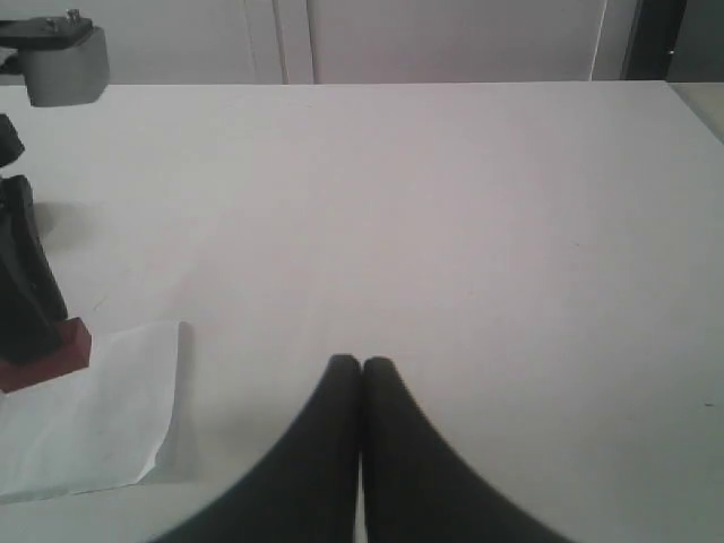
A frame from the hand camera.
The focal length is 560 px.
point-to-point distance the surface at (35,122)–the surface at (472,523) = 69.4 centimetres
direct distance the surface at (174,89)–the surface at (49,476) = 51.1 centimetres
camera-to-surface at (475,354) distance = 33.5 centimetres
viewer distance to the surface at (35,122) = 62.3 centimetres
